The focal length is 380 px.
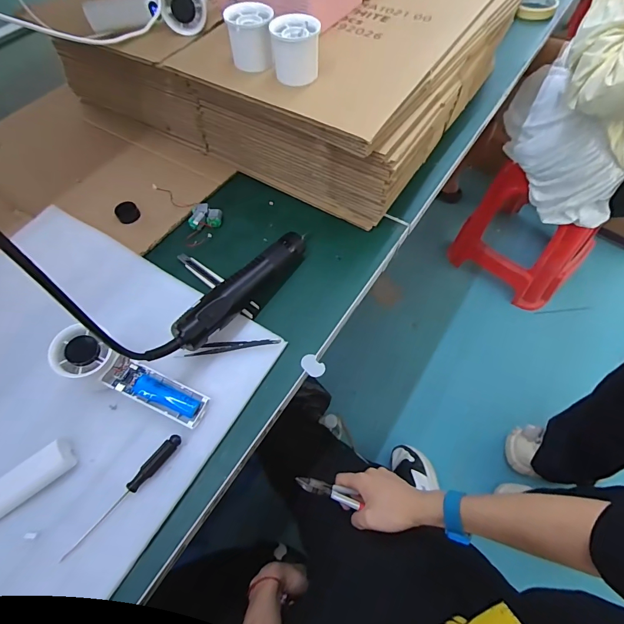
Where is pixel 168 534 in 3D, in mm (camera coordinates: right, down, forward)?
(-131, 202, 343)

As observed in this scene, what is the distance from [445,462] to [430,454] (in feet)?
0.152

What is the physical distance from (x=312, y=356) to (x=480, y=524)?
257 mm

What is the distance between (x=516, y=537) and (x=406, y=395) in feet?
2.439

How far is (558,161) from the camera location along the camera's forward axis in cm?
89.1

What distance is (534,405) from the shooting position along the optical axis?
1.095m

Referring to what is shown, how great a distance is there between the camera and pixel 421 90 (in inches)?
17.89

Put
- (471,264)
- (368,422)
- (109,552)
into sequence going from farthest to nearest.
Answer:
(471,264) → (368,422) → (109,552)

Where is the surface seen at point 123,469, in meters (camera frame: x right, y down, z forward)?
(-0.183, 0.153, 0.366)

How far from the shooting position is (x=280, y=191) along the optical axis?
569 mm

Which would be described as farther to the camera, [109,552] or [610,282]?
[610,282]

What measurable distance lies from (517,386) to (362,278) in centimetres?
88.6

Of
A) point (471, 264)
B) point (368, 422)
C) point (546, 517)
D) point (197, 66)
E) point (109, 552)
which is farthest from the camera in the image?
point (471, 264)

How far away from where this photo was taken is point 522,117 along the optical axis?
0.950 metres

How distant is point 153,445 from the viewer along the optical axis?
1.215 feet

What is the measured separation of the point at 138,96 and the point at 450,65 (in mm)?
477

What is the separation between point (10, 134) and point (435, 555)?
91.9cm

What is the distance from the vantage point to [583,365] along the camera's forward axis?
3.751ft

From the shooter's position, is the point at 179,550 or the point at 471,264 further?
the point at 471,264

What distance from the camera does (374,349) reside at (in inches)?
48.48

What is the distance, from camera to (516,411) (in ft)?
3.624

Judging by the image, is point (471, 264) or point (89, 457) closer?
point (89, 457)

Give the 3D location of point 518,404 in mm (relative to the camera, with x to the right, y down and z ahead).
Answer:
(605, 272, 1107)
